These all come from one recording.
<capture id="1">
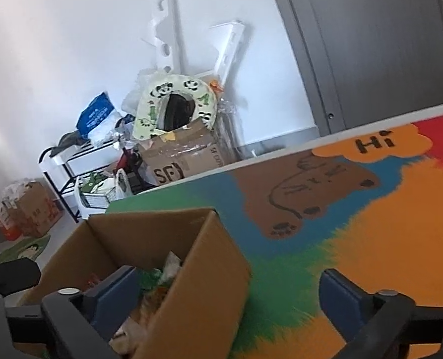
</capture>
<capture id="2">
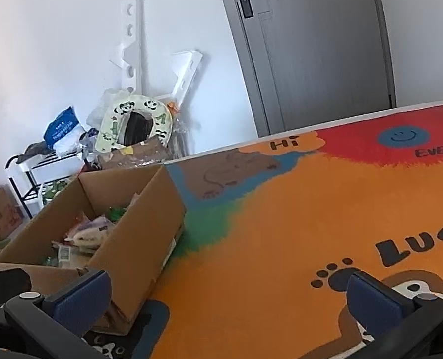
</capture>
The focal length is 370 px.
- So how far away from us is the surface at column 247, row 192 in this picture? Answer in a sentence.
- It's 55.2 cm away.
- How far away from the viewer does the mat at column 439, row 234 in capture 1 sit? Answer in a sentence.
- It's about 29.5 cm away.
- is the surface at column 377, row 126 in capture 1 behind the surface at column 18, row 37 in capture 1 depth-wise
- no
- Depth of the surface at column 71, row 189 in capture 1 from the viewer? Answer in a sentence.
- That's 225.8 cm.
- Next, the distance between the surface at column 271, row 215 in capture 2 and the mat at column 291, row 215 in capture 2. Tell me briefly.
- Around 2.6 cm.
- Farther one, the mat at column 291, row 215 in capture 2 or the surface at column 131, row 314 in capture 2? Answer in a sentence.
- I think the mat at column 291, row 215 in capture 2.
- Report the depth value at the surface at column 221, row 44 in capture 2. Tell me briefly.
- 194.0 cm or so.
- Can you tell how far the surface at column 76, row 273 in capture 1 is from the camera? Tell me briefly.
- Somewhere near 32.9 cm.
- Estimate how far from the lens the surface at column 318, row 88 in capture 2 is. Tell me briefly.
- Somewhere near 204.0 cm.
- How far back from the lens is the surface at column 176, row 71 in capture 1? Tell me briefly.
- Looks like 177.4 cm.
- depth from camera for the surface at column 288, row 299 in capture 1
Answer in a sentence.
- Its depth is about 30.9 cm.
